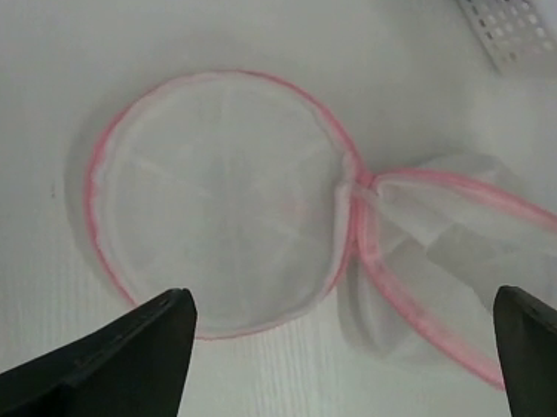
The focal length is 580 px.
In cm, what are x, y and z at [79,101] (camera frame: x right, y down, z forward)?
(-10.8, -5.8, 33.2)

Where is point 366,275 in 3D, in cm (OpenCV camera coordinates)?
(6.0, 4.6, 39.1)

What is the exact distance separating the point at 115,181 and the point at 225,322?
0.341 feet

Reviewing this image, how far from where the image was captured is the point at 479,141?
0.433 m

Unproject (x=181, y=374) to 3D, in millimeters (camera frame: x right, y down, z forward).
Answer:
(-23, 40, 141)

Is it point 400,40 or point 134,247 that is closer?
point 134,247

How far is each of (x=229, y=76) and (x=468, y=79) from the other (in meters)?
0.188

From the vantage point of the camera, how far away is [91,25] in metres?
0.337

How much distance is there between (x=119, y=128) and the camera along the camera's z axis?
0.339m

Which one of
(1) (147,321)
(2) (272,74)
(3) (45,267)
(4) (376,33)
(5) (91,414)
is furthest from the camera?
(4) (376,33)

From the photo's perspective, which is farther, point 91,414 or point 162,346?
point 162,346

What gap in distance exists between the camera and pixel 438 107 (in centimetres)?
42.1

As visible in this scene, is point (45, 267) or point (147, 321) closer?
point (147, 321)

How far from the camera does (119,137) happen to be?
33.8 cm

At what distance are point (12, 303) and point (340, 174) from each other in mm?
208

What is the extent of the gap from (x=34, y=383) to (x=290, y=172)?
11.56 inches

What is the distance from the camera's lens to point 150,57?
34.8 centimetres

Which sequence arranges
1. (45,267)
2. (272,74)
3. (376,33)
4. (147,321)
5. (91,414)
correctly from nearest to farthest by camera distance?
(91,414), (147,321), (45,267), (272,74), (376,33)

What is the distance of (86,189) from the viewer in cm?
33.0

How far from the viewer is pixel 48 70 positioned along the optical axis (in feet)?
1.075

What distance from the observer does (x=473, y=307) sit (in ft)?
1.336

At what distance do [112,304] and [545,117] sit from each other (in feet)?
1.185

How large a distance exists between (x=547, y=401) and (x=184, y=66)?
0.298 m
